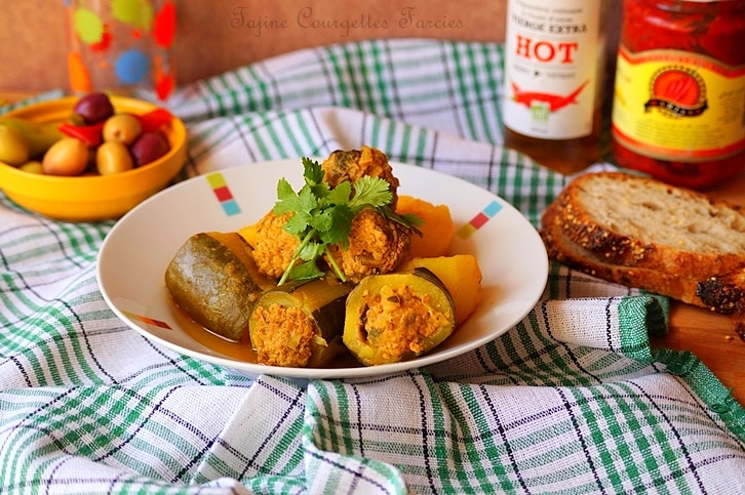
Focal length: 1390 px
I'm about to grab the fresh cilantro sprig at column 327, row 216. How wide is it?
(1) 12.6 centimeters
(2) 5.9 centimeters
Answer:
(2)
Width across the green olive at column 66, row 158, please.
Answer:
2.1 centimeters
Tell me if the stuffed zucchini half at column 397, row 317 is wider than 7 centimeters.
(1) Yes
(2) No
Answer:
(2)
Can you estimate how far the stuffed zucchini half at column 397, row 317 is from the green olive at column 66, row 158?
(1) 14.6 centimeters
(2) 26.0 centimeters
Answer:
(2)
